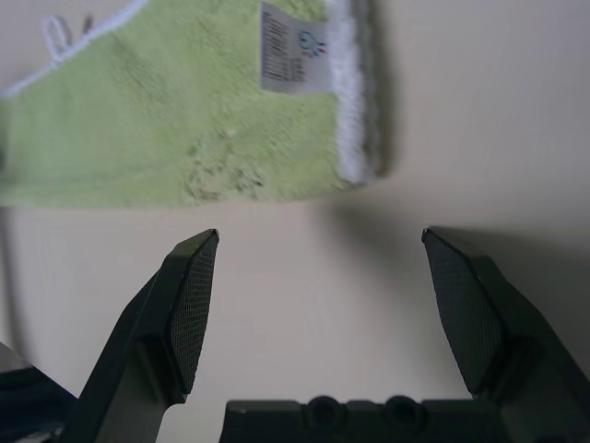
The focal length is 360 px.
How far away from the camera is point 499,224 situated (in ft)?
0.46

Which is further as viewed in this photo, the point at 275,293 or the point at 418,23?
the point at 275,293

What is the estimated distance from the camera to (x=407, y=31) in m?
0.14

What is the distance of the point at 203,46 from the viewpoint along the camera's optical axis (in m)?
0.20

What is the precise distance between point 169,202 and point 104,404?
0.581 feet

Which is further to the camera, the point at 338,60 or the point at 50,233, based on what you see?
the point at 50,233

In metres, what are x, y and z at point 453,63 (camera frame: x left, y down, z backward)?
(-0.062, -0.060, -0.137)

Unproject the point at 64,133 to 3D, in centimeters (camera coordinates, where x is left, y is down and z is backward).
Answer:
(17.7, -6.9, -28.3)

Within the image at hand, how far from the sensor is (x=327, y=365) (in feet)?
0.65

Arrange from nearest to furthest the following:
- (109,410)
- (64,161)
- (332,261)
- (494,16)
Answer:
(109,410) → (494,16) → (332,261) → (64,161)

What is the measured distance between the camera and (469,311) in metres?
0.09

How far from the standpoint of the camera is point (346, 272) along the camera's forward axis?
0.602ft

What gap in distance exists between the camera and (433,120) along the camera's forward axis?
0.480ft

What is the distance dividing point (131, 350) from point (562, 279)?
0.14 meters

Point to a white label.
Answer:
(292, 49)

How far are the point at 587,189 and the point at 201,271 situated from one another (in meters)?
0.13

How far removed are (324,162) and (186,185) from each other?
9.1 centimetres

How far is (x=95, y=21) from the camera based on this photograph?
23.9 cm
